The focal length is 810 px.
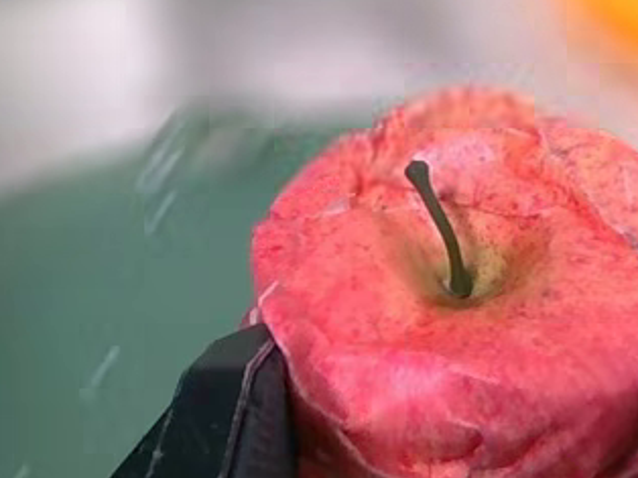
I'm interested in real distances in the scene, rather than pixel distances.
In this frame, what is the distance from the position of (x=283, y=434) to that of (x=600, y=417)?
1.29 inches

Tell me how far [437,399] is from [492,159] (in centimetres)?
4.0

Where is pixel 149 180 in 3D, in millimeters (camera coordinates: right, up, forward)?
(-50, 17, 249)

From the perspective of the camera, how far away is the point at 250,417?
0.240 ft

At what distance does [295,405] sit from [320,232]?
0.079 feet

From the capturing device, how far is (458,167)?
0.347 ft

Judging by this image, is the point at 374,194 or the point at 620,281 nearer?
the point at 620,281

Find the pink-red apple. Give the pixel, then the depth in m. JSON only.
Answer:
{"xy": [470, 365], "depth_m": 0.077}

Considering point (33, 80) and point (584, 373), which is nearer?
point (584, 373)

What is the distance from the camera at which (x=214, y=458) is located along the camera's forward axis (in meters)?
0.068

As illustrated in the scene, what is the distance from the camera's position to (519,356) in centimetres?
7.8

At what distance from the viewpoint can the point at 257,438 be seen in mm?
73

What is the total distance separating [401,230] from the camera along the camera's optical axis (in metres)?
0.101

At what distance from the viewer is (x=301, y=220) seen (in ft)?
0.346

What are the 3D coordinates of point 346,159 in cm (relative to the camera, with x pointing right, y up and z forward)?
(0.4, 1.1, 11.2)

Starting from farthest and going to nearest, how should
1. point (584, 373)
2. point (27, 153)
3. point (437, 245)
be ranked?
point (27, 153) → point (437, 245) → point (584, 373)

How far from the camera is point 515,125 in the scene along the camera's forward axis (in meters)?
0.108

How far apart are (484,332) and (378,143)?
3.9 centimetres
